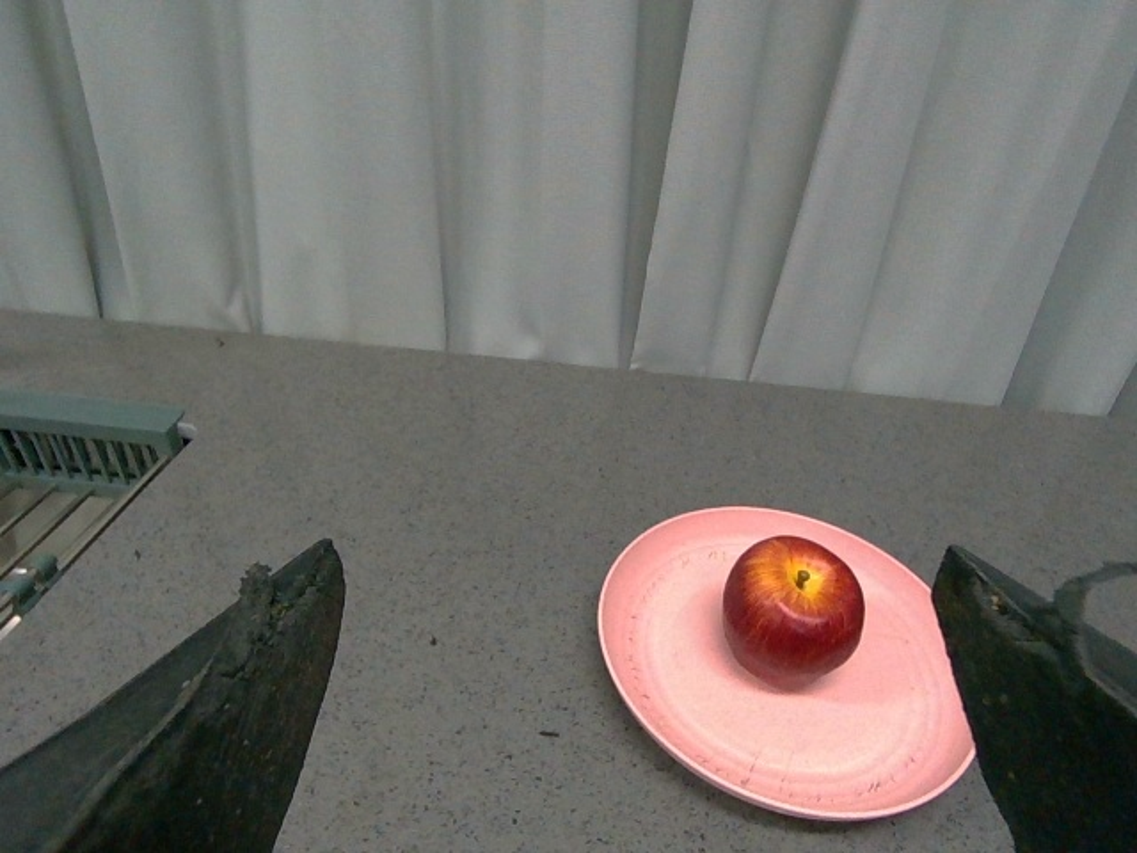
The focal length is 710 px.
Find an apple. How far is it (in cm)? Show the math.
Position in the image: (795, 610)
Endpoints: (752, 545), (829, 671)
Span in pixels = sqrt((829 - 752)^2 + (671 - 545)^2) = 148 px
True span ≈ 7.9 cm
Depth = focal length * true span / span in pixels = 710 * 7.9 / 148 = 37.9 cm
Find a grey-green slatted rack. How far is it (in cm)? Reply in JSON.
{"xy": [71, 454], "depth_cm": 65.2}
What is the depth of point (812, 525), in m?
0.511
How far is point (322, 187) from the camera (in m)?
0.683
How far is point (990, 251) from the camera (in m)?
0.650
